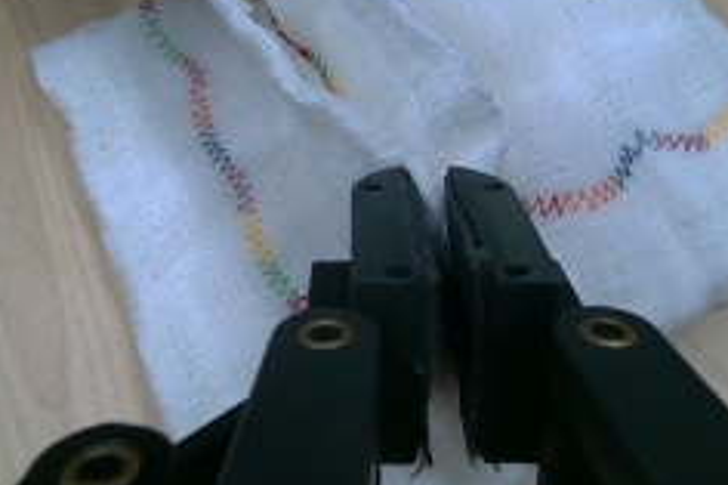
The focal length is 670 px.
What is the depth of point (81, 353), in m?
0.14
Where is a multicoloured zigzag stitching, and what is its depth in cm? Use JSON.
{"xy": [276, 276], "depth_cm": 12.7}
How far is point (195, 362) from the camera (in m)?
0.12
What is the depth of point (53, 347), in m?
0.14
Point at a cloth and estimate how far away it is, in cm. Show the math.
Location: (439, 16)
Endpoints: (80, 166), (724, 24)
Apparent span = sqrt((724 - 80)^2 + (166 - 24)^2) = 659 px
Actual span ≈ 14.0 cm
Distance = focal length * actual span / apparent span = 670 * 14.0 / 659 = 14.2 cm
